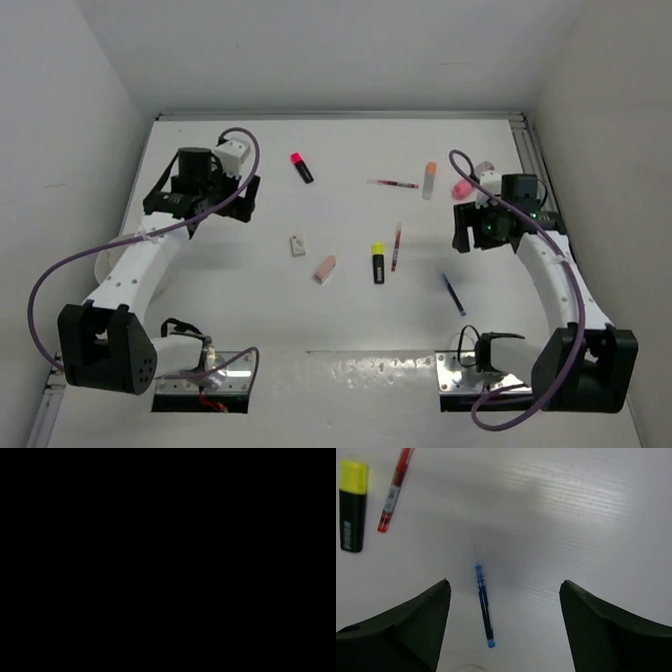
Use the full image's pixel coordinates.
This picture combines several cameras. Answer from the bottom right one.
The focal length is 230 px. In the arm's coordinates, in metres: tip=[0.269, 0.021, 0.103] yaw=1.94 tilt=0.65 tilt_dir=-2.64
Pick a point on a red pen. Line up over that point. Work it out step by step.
Red pen: pixel (397, 473)
Going straight down, the gripper lands at: (516, 548)
Offset right in the image ~ -0.131 m
Offset up in the image ~ 0.084 m
Image right, in the arm's axes = (cos(yaw), sin(yaw)) = (cos(1.94), sin(1.94)) = (-0.361, 0.933)
Image up, in the arm's axes = (-sin(yaw), cos(yaw)) = (-0.933, -0.361)
Move = offset right * image right + offset up * image up = -0.131 * (-0.361, 0.933) + 0.084 * (-0.933, -0.361) = (-0.031, -0.153) m
Target = tip + move = (0.269, 0.021) + (-0.031, -0.153) = (0.238, -0.132) m
Distance to move = sqrt((-0.031)**2 + (-0.153)**2) = 0.156 m
Lined up to begin with (within 0.02 m)? 0.156 >= 0.02, so no
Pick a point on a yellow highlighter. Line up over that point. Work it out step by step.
Yellow highlighter: pixel (353, 504)
Going straight down, the gripper lands at: (516, 548)
Offset right in the image ~ -0.181 m
Offset up in the image ~ 0.050 m
Image right, in the arm's axes = (cos(yaw), sin(yaw)) = (cos(1.94), sin(1.94)) = (-0.361, 0.933)
Image up, in the arm's axes = (-sin(yaw), cos(yaw)) = (-0.933, -0.361)
Move = offset right * image right + offset up * image up = -0.181 * (-0.361, 0.933) + 0.050 * (-0.933, -0.361) = (0.019, -0.187) m
Target = tip + move = (0.269, 0.021) + (0.019, -0.187) = (0.288, -0.166) m
Distance to move = sqrt(0.019**2 + (-0.187)**2) = 0.188 m
Lined up to begin with (within 0.02 m)? 0.188 >= 0.02, so no
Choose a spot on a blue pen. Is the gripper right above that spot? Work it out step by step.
Blue pen: pixel (485, 604)
Going straight down, the gripper lands at: (516, 548)
Offset right in the image ~ -0.038 m
Offset up in the image ~ -0.070 m
Image right, in the arm's axes = (cos(yaw), sin(yaw)) = (cos(1.94), sin(1.94)) = (-0.361, 0.933)
Image up, in the arm's axes = (-sin(yaw), cos(yaw)) = (-0.933, -0.361)
Move = offset right * image right + offset up * image up = -0.038 * (-0.361, 0.933) + (-0.070) * (-0.933, -0.361) = (0.079, -0.010) m
Target = tip + move = (0.269, 0.021) + (0.079, -0.010) = (0.348, 0.011) m
Distance to move = sqrt(0.079**2 + (-0.010)**2) = 0.080 m
Lined up (within 0.02 m)? 0.080 >= 0.02, so no
